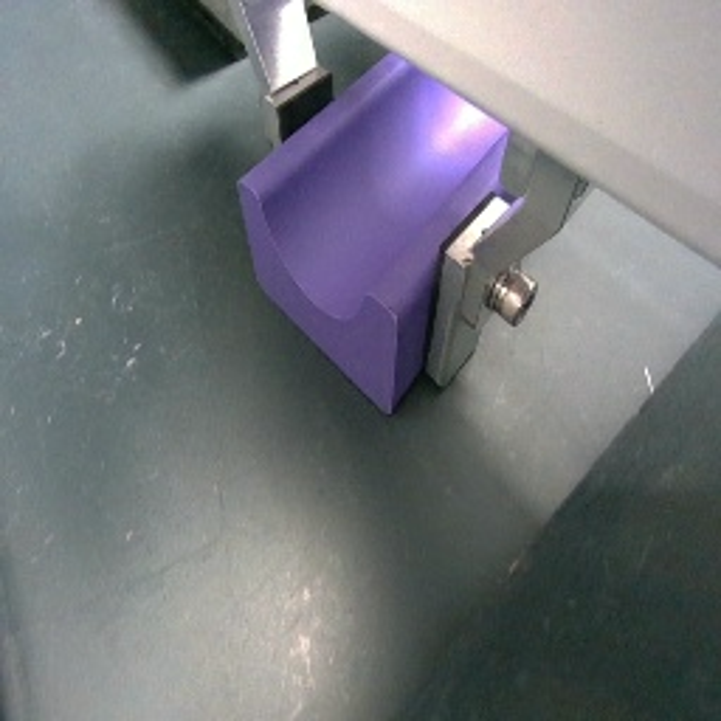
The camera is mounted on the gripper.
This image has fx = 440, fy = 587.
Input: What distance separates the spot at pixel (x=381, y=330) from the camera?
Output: 114 mm or so.
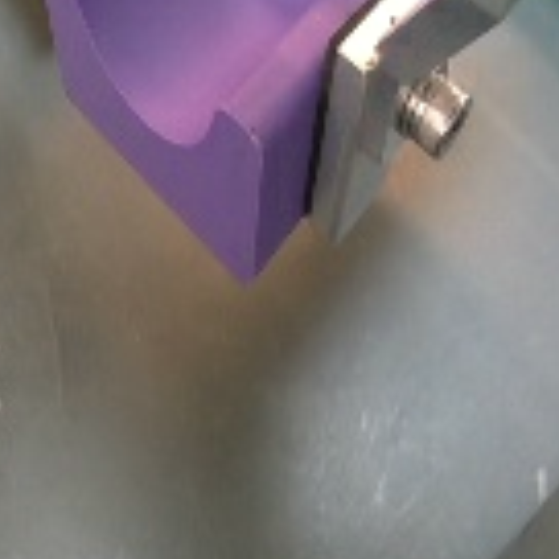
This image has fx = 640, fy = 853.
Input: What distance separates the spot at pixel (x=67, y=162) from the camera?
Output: 228 mm or so.
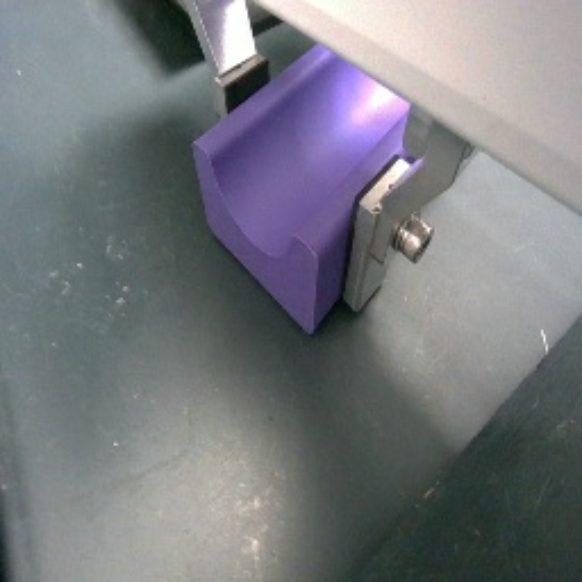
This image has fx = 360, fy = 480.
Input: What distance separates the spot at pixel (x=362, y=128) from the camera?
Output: 161 mm or so.
